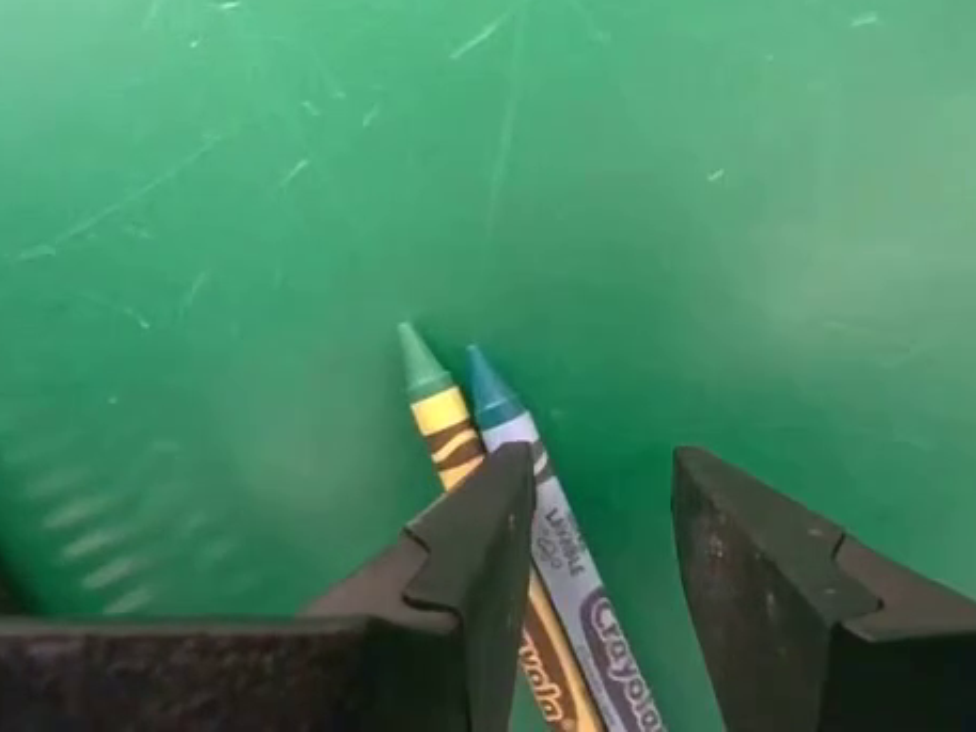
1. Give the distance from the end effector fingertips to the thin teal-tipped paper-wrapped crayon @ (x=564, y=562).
0.6 in
